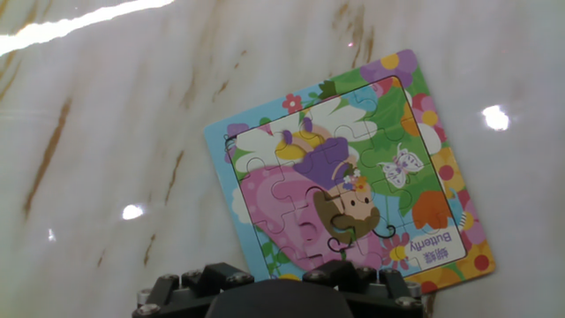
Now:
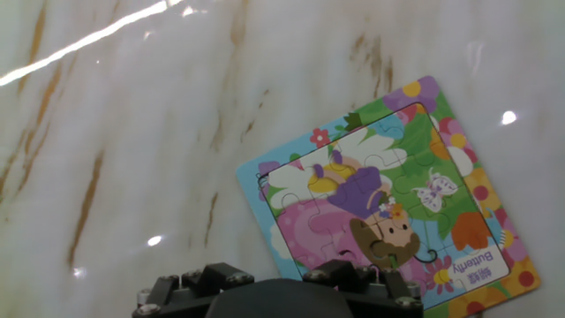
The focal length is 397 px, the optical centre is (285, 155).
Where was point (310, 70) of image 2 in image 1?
[289, 34]
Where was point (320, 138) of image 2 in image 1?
[292, 104]
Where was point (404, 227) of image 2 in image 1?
[366, 200]
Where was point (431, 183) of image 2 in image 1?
[397, 158]
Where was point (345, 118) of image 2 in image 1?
[320, 86]
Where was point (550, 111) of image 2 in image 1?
[525, 97]
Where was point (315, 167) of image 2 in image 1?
[284, 133]
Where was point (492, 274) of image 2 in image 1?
[448, 255]
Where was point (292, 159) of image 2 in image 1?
[262, 123]
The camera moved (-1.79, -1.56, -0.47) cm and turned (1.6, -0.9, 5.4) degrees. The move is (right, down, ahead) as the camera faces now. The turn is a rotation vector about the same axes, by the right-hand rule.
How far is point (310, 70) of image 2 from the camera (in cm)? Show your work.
In image 1: (289, 34)
Lens distortion: small
Corrected for the turn = (289, 34) rotated by (-1.6, 0.9, -5.4) degrees = (284, 46)
Shift in x = 284 − 310 = -26 px
Pixels from centre = 284 − 285 = -1 px
Depth = (focal length × move right − pixels from centre × move ahead) / shift = (397 × (-1.79) − (-1) × (-0.47)) / (-26) = (-710.63 − 0.47) / (-26) = -711.1 / (-26) = 27.4 cm
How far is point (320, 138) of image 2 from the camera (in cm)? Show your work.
In image 1: (292, 104)
Lens distortion: small
Corrected for the turn = (292, 104) rotated by (-1.6, 0.9, -5.4) degrees = (294, 114)
Shift in x = 294 − 320 = -26 px
Pixels from centre = 294 − 285 = 9 px
Depth = (focal length × move right − pixels from centre × move ahead) / shift = (397 × (-1.79) − 9 × (-0.47)) / (-26) = (-710.63 − (-4.23)) / (-26) = -706.4 / (-26) = 27.2 cm
